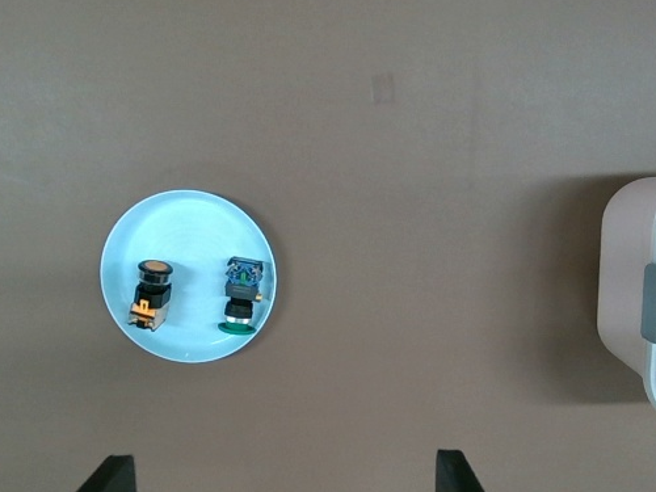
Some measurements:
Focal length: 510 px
Question: Estimate depth: the orange switch. In cm, please.
Answer: About 51.3cm from the camera.

Question: what is distance of the light blue plate to the camera
In cm, please.
Answer: I'd estimate 53.7cm.

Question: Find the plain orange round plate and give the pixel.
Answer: I can't find the plain orange round plate in this picture.

